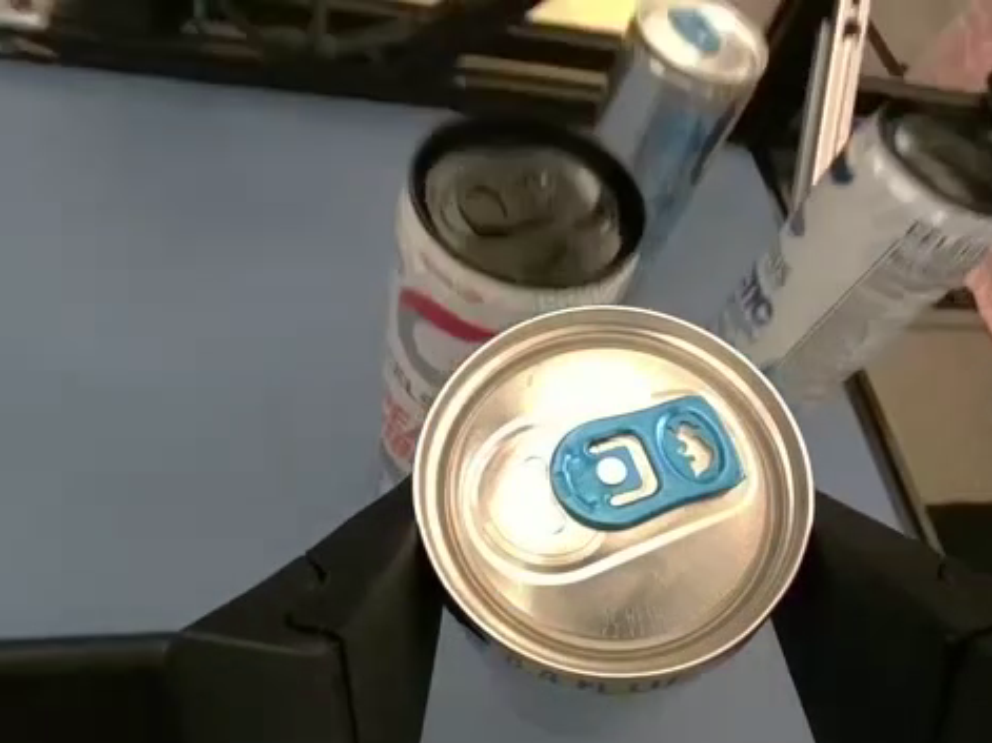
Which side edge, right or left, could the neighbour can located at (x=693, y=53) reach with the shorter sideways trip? right
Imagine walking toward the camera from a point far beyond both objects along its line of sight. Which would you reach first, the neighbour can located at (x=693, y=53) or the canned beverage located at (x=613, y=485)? the neighbour can
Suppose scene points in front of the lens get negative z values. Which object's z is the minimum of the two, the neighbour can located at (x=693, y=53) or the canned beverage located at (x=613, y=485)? the neighbour can
